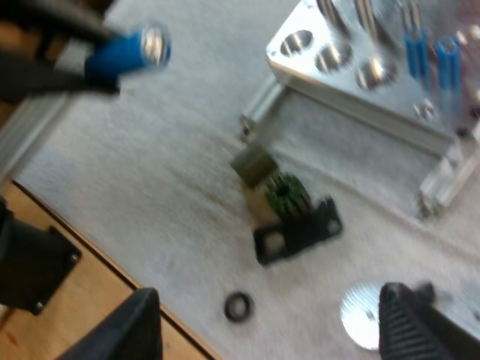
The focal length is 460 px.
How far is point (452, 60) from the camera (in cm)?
39.1
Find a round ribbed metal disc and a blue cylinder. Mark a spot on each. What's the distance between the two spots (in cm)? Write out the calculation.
Round ribbed metal disc: pixel (358, 307), depth ≈ 40.0 cm
Blue cylinder: pixel (448, 52), depth ≈ 38.4 cm
Offset in the image plane ≈ 22.9 cm
Depth offset = 40.0 - 38.4 = 1.6 cm
Total distance = √(offset in the image plane² + depth offset²) = √(22.9² + 1.6²) = 23.0 cm
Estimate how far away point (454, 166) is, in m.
0.42
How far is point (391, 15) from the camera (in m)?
0.47
